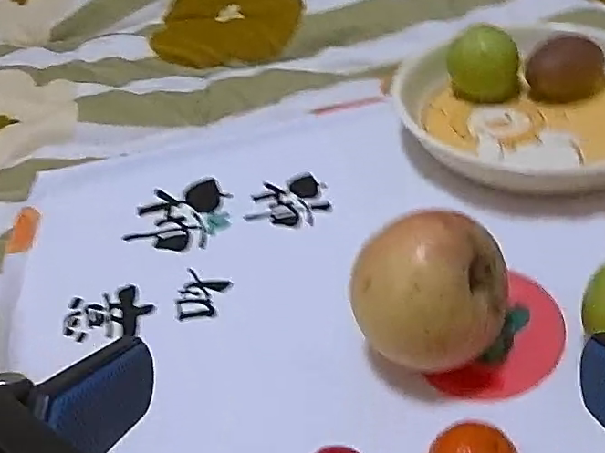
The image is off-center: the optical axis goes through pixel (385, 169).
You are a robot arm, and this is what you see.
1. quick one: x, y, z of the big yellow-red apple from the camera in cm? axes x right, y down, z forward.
[2.6, 3.8, 27.4]
